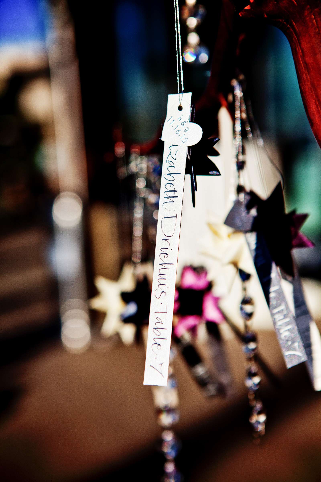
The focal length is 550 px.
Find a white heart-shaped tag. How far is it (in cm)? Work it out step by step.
Pixel: (181, 127)
Edges: (173, 104), (188, 145)
Size in pixels = √((188 - 173)² + (145 - 104)²) = 44 px
Physical size ≈ 2.2 cm
Distance = focal length · physical size / size in pixels = 550 · 2.2 / 44 = 27.5 cm
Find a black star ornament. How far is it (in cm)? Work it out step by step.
Pixel: (200, 159)
Edges: (194, 105), (194, 206)
Size in pixels = 206 - 105 = 101 px
Physical size ≈ 4.9 cm
Distance = focal length · physical size / size in pixels = 550 · 4.9 / 101 = 26.7 cm
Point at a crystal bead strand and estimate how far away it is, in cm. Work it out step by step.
Pixel: (251, 362)
Edges: (241, 269), (257, 440)
Size in pixels = √((257 - 241)² + (440 - 269)²) = 172 px
Physical size ≈ 10.0 cm
Distance = focal length · physical size / size in pixels = 550 · 10.0 / 172 = 32.0 cm
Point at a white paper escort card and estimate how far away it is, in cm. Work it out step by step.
Pixel: (168, 235)
Edges: (153, 384), (182, 95)
Size in pixels = √((182 - 153)² + (384 - 95)²) = 290 px
Physical size ≈ 13.8 cm
Distance = focal length · physical size / size in pixels = 550 · 13.8 / 290 = 26.2 cm
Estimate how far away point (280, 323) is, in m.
0.280
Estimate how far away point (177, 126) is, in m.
0.269
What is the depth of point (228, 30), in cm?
26.7
